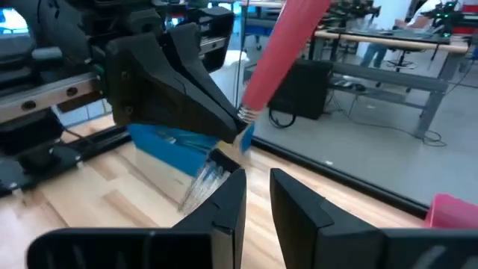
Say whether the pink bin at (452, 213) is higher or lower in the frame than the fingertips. lower
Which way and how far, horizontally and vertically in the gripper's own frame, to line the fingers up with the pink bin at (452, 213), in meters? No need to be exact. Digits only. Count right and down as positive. +0.32, +0.19
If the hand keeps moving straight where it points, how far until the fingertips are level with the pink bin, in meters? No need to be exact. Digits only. 0.21
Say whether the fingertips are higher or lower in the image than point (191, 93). lower
